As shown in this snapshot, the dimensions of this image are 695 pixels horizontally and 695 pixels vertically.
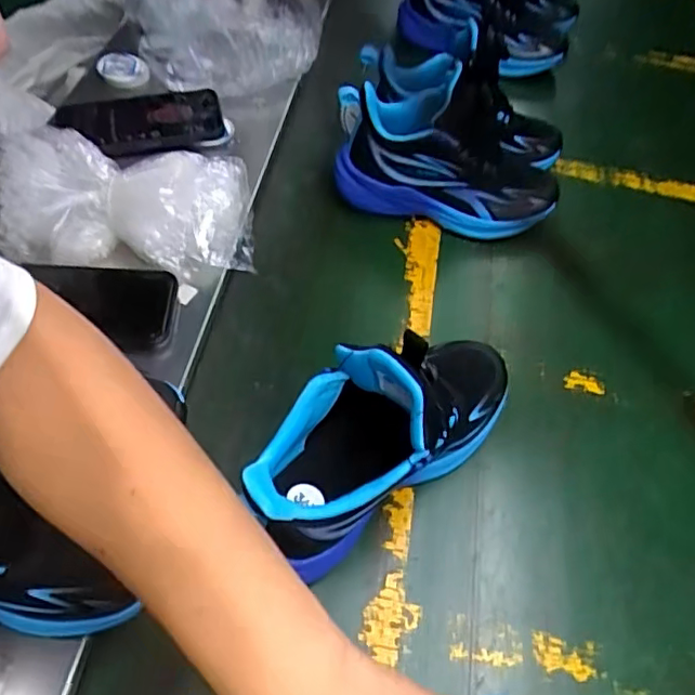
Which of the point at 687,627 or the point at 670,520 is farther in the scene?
the point at 670,520

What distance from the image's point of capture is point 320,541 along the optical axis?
0.386 metres

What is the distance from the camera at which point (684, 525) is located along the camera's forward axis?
18.94 inches

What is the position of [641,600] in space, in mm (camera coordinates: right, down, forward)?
(210, 181, 444)

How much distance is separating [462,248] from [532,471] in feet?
0.866

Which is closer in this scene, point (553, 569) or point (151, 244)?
point (553, 569)

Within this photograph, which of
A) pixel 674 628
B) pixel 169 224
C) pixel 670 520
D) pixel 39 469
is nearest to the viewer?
pixel 39 469

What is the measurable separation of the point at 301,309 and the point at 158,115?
0.281 m

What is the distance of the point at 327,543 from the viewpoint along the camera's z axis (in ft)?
1.293

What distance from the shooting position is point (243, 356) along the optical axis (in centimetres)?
53.5

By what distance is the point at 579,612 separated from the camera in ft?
1.421

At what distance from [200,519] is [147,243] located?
0.343 m

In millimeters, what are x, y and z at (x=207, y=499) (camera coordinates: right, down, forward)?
(-55, 60, 245)

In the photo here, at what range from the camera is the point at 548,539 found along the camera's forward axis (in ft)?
1.526

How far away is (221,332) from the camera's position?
548 mm

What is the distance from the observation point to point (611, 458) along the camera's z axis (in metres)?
0.510

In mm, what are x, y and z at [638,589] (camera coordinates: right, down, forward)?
(211, 175, 449)

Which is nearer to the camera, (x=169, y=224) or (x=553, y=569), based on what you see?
(x=553, y=569)

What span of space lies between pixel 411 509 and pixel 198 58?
54.4 cm

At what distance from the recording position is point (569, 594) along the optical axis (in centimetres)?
44.1

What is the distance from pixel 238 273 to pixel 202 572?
0.373 m

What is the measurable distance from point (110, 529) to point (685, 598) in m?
0.410

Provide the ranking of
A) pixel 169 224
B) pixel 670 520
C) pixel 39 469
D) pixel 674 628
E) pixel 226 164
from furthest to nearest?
pixel 226 164
pixel 169 224
pixel 670 520
pixel 674 628
pixel 39 469
